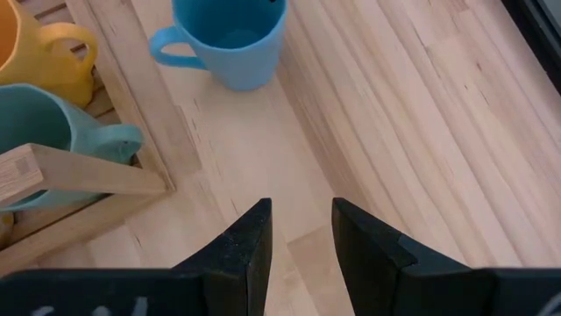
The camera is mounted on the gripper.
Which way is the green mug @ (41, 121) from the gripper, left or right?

left

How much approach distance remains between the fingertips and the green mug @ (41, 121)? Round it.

5 inches

